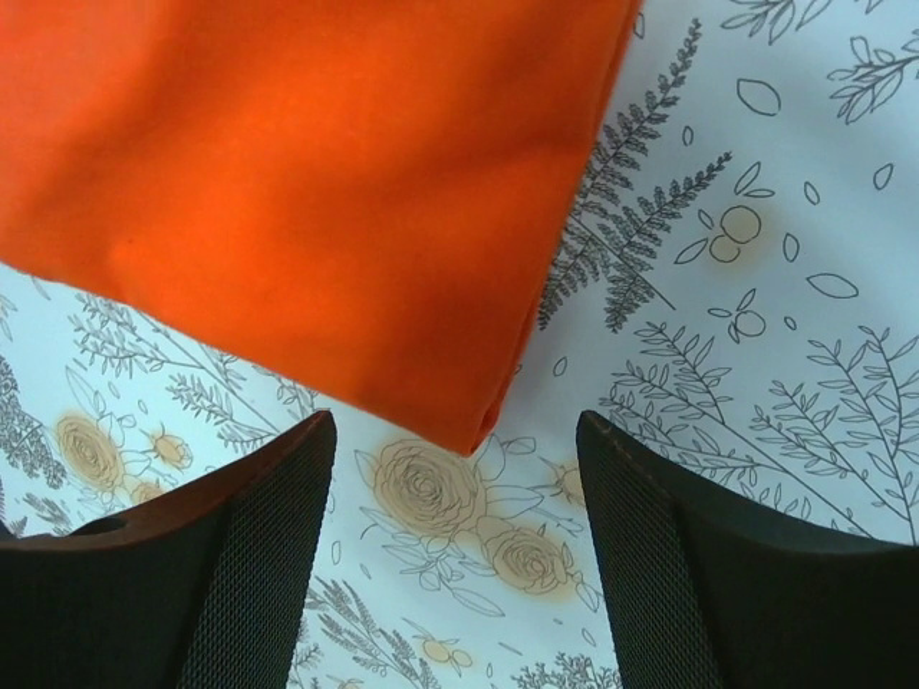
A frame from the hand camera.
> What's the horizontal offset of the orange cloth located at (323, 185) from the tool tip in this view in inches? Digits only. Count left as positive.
1.3
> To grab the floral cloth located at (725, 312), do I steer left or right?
right
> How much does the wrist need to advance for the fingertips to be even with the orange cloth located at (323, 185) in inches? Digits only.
1.6
